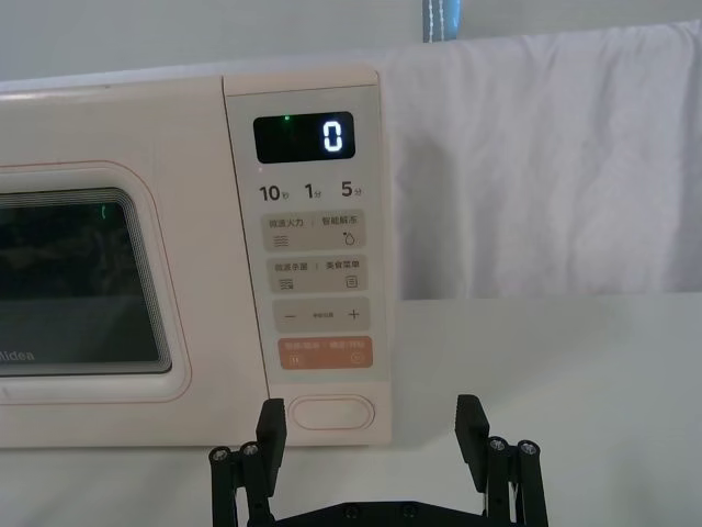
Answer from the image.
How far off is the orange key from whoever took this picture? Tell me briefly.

Looks like 27 centimeters.

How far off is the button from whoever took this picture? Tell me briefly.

Looks like 29 centimeters.

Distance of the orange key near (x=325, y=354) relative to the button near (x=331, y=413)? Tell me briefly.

I get 5 centimeters.

